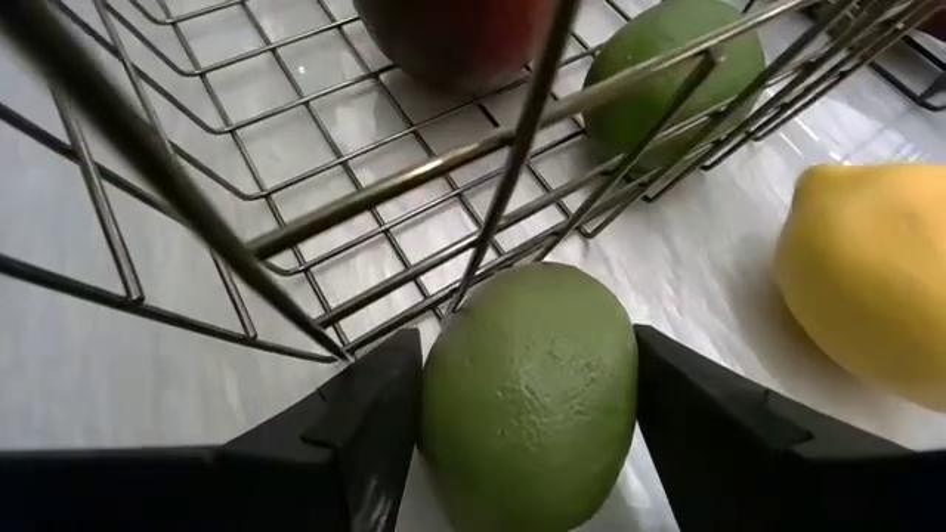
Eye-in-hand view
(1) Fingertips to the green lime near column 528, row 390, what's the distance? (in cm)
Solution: ~2.5 cm.
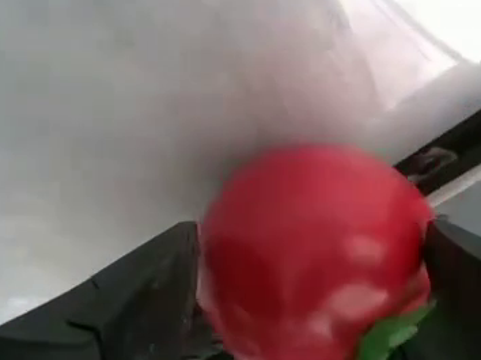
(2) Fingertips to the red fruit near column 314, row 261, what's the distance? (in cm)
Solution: ~1.1 cm.
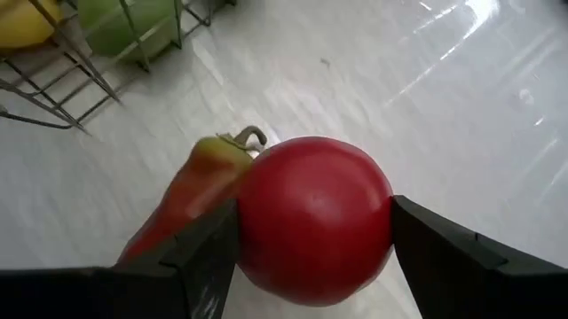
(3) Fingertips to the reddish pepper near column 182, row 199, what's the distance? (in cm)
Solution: ~6.5 cm.
